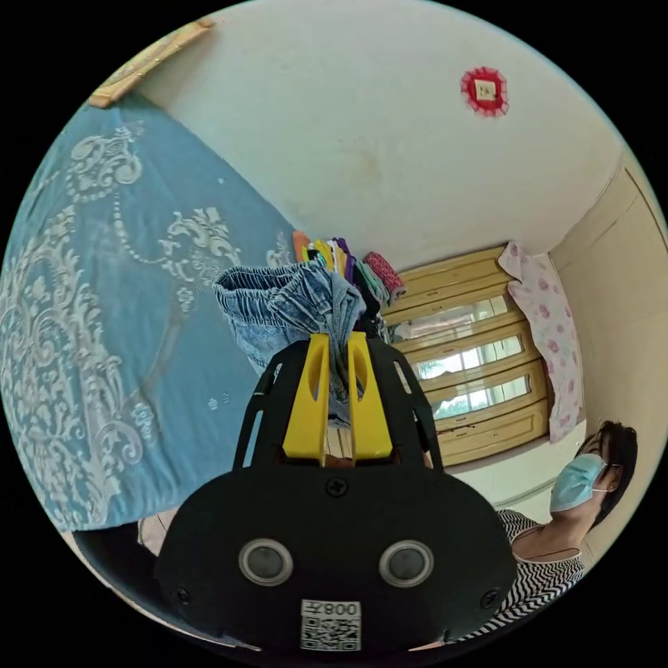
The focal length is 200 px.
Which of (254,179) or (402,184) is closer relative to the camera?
(254,179)

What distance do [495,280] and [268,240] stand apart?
6.021ft

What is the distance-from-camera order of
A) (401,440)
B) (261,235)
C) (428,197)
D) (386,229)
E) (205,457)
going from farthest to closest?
(386,229) > (428,197) > (261,235) > (205,457) > (401,440)

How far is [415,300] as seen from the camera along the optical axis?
5.266 feet

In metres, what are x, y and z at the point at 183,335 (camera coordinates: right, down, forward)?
(-0.311, -0.012, 0.323)

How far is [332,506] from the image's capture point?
0.042 meters

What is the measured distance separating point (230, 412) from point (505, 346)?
6.484 feet

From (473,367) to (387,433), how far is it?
1.795 meters

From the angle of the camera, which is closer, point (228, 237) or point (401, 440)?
point (401, 440)

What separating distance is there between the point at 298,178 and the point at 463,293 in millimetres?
1524

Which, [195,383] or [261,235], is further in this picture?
[261,235]

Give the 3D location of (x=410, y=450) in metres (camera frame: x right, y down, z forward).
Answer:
(0.026, 0.039, 0.061)

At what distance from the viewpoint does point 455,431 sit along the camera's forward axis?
4.644ft

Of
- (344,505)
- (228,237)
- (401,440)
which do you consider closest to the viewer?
(344,505)

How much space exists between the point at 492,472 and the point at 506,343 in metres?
1.187

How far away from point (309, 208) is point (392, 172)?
44.8cm

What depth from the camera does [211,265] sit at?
0.423 metres

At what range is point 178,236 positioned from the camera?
0.324 meters

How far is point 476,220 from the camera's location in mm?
1047

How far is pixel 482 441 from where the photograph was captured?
1333 millimetres

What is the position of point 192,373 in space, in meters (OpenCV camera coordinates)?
(-0.278, 0.060, 0.312)

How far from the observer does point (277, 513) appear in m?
0.040

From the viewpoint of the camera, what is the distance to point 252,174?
572mm
